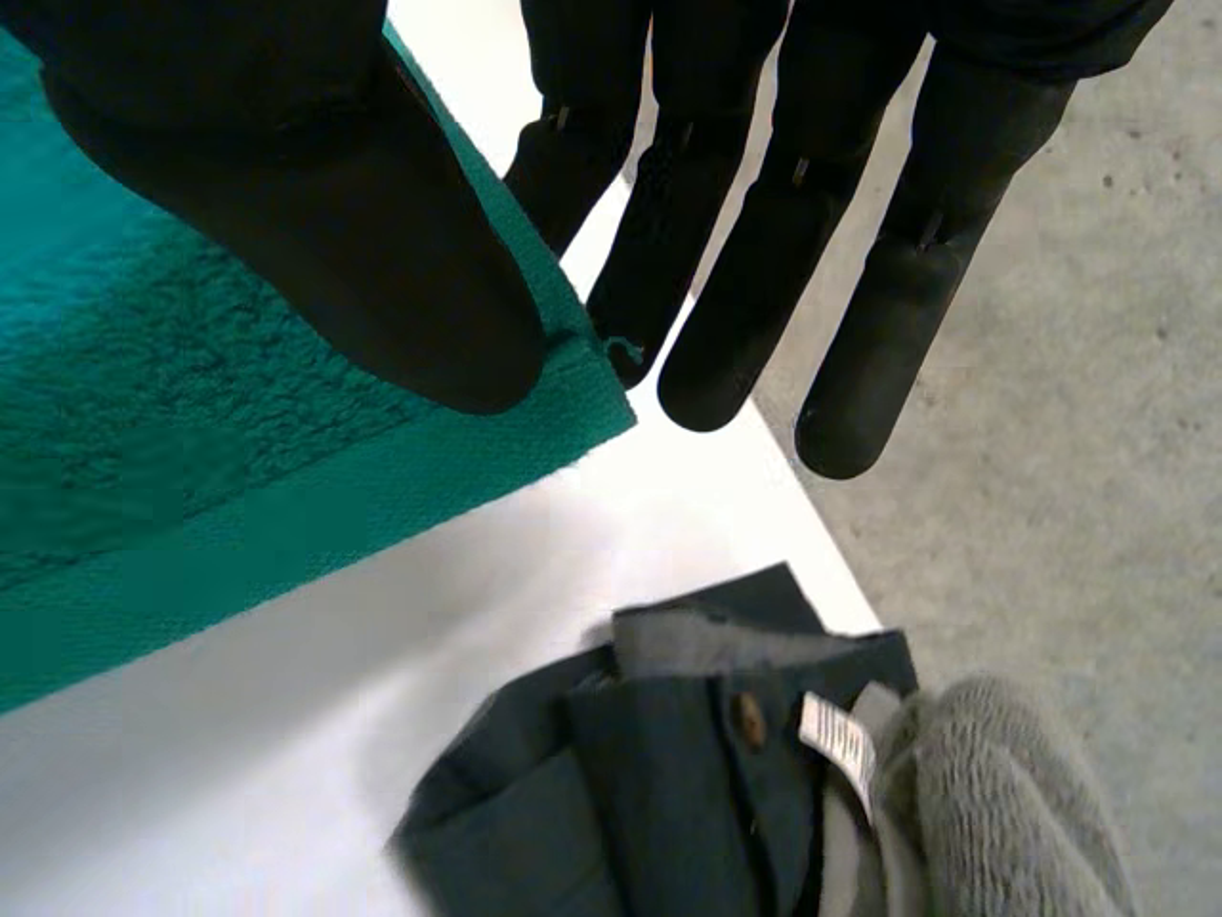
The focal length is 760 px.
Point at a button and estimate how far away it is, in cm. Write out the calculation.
Pixel: (749, 715)
Endpoints: (740, 693), (759, 749)
Size in pixels = √((759 − 740)² + (749 − 693)²) = 59 px
Physical size ≈ 1.7 cm
Distance from the camera = focal length × physical size ÷ size in pixels = 760 × 1.7 ÷ 59 = 21.9 cm
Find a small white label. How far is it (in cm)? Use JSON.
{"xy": [829, 730], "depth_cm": 25.5}
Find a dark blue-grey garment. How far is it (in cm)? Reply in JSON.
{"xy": [600, 791], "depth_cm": 21.4}
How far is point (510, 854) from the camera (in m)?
0.18
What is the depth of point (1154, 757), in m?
0.54
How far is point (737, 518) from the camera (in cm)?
45.1
